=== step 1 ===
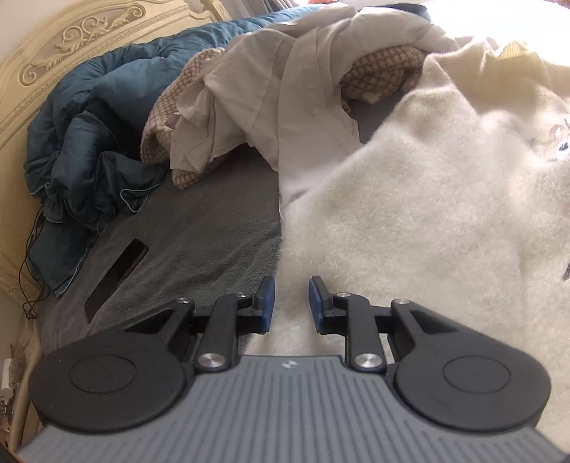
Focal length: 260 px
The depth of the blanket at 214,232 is 30 cm.
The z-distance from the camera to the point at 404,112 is 22 cm.
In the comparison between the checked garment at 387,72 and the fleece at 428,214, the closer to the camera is the fleece.
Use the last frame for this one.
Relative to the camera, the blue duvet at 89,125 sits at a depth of 50 cm.
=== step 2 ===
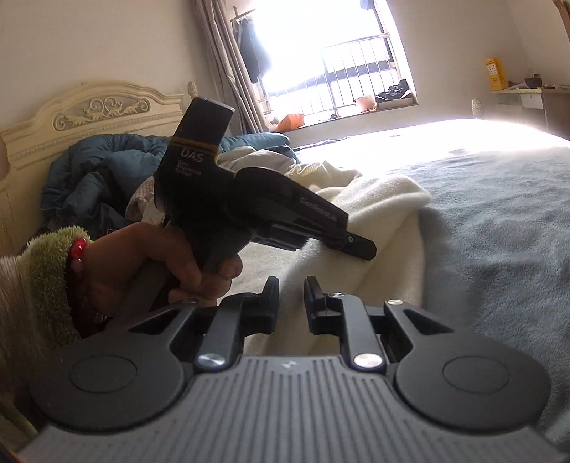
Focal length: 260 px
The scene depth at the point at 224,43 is 212 cm.
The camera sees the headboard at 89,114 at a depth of 111 cm.
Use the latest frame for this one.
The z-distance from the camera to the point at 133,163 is 92 cm.
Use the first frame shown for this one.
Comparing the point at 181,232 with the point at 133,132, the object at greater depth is the point at 133,132.
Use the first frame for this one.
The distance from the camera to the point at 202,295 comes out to 24 cm.
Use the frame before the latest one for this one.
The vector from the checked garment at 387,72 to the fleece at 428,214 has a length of 27 cm.
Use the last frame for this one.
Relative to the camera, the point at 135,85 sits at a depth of 138 cm.
